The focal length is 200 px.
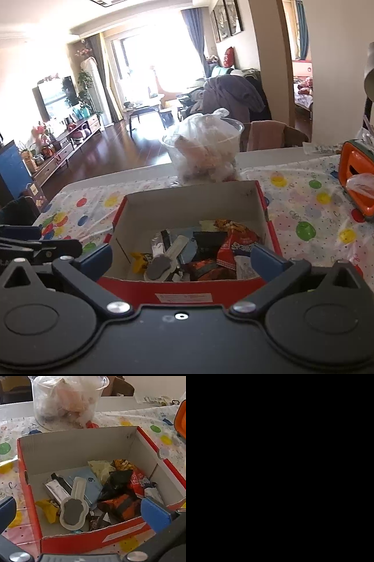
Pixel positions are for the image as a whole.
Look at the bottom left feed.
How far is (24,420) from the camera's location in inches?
22.83

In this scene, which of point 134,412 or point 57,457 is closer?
point 57,457

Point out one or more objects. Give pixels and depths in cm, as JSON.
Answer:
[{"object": "white spoon-shaped packet", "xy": [75, 505], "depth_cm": 37.6}, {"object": "red cardboard box", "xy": [147, 456], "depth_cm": 44.8}]

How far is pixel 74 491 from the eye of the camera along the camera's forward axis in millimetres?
400

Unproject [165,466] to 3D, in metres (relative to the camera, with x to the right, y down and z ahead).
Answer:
(0.150, -0.003, 0.397)

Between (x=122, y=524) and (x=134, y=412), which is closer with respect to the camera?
(x=122, y=524)

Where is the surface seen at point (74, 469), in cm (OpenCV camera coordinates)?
(-4.5, 0.1, 47.7)

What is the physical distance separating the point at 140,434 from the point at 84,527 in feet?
0.806

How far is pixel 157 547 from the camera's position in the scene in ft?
0.226

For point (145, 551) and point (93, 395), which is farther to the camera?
point (93, 395)

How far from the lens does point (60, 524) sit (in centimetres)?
36.3

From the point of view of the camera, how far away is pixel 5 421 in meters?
0.559

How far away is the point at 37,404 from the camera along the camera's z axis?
1.788ft

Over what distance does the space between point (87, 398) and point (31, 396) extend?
1698mm

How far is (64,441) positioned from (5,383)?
1.774 m

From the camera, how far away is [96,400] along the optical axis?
560 mm

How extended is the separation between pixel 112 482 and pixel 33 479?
0.174 m

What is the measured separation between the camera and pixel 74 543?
0.882ft
